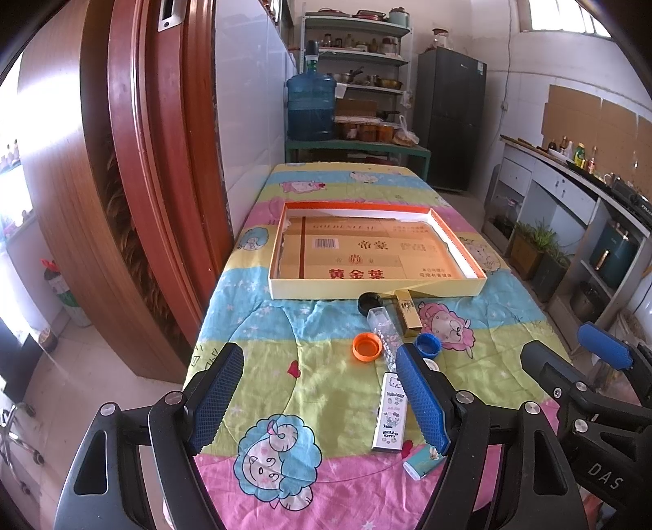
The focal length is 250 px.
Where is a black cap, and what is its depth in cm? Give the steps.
Position in the image: (367, 301)
Edge pixels: (358, 309), (379, 295)
Span in the image = sqrt((379 - 358)^2 + (309 - 295)^2) = 25 px
True span ≈ 3.1 cm
Depth = focal length * true span / span in the image = 250 * 3.1 / 25 = 31.0 cm
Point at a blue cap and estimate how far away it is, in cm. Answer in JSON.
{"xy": [426, 343], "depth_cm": 26.1}
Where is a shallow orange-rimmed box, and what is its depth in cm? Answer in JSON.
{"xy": [342, 285], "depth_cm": 30.0}
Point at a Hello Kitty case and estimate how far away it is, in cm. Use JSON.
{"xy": [390, 424], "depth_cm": 18.6}
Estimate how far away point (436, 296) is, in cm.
31.9
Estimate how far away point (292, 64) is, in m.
1.188
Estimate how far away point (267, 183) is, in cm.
66.1
